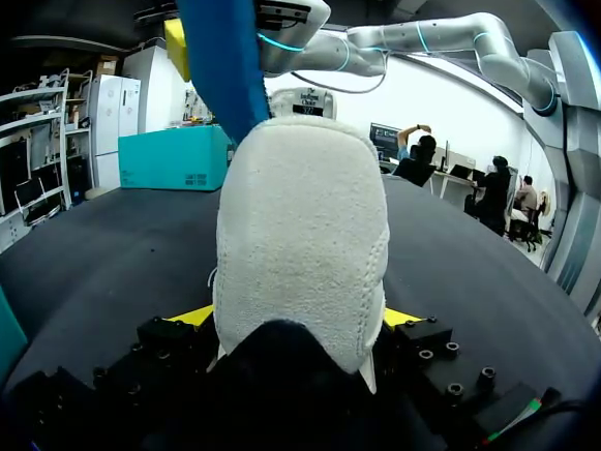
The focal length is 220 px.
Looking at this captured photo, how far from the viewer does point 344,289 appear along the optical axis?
0.210 feet

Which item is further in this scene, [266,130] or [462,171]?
[462,171]

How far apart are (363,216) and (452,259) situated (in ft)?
0.864

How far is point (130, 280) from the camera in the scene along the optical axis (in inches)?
5.90

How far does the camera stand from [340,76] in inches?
101.21

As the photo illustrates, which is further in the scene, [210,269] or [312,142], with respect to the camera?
[210,269]

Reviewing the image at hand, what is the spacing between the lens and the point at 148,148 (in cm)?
39.3

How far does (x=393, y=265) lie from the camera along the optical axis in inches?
8.87

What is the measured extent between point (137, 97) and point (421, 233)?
11.906 ft

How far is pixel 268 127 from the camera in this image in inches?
2.76

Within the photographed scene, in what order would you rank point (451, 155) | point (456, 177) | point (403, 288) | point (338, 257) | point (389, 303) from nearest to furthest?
point (338, 257) < point (389, 303) < point (403, 288) < point (456, 177) < point (451, 155)

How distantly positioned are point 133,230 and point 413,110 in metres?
3.556

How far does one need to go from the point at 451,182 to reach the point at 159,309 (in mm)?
3888

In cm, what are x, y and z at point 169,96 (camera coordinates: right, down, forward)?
(-216.2, -213.5, 266.9)

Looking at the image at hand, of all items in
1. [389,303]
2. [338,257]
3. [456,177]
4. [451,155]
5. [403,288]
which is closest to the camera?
[338,257]

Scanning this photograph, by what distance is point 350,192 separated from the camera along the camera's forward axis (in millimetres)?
67

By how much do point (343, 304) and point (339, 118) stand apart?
3.225 m

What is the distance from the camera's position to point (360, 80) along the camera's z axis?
2564 mm

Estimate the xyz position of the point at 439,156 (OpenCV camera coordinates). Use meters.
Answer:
(2.138, -1.052, 2.757)

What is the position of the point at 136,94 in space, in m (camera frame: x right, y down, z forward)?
(-2.355, -1.888, 2.041)

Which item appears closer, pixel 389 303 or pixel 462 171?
pixel 389 303

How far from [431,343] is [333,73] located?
11.064 ft

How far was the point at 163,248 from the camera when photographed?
0.209m
